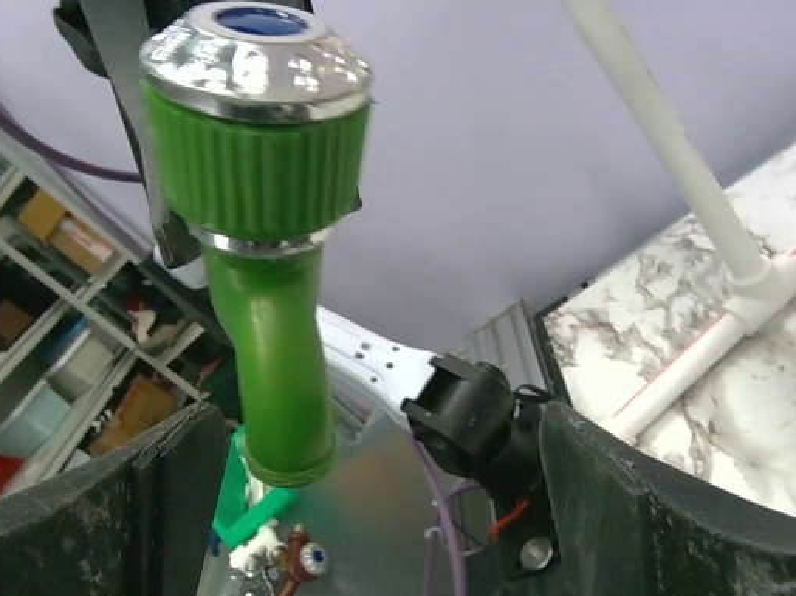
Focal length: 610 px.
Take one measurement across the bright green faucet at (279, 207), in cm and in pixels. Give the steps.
True size ≈ 8.8 cm
Opposite edges: (243, 2), (326, 471)
Size in pixels = √((326 − 243)² + (471 − 2)²) = 476 px
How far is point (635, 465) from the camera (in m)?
0.099
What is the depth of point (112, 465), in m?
0.102
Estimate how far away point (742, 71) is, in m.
0.643
